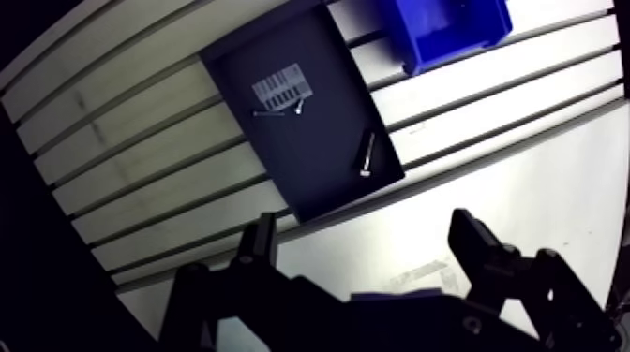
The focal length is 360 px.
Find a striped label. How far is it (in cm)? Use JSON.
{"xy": [280, 87], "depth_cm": 35.0}
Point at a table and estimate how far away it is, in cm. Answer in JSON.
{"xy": [487, 122], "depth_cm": 37.1}
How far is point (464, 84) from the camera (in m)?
0.354
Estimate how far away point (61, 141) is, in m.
0.374
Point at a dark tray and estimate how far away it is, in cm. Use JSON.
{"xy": [319, 187], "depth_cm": 39.6}
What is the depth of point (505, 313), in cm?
49.3
